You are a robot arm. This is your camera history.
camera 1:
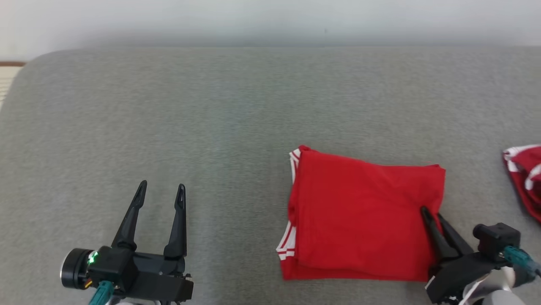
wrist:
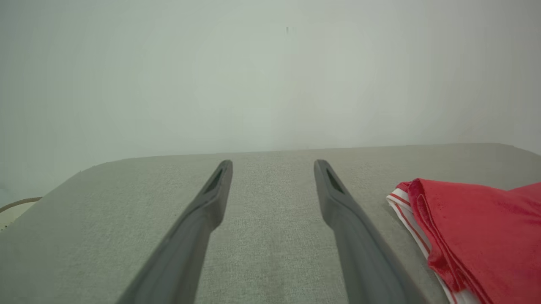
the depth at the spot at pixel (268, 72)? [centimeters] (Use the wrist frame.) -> The camera sees the spot at pixel (268, 72) at a depth of 49.5 cm.
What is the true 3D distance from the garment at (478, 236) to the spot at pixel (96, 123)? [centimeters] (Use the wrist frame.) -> Straight-line distance, the garment at (478, 236) to the spot at pixel (96, 123): 72.6 cm.
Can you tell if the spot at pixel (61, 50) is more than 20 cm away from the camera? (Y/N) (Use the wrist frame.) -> Y
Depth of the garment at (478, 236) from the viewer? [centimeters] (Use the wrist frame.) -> The camera is separated from the garment at (478, 236) by 18.3 cm.
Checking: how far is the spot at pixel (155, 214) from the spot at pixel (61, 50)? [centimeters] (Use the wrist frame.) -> The spot at pixel (61, 50) lies at a distance from the spot at pixel (155, 214) of about 48.5 cm.
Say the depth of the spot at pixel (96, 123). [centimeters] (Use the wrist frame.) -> Looking through the camera, the spot at pixel (96, 123) is about 50.6 cm away.
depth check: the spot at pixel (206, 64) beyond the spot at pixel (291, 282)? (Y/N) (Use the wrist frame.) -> Y
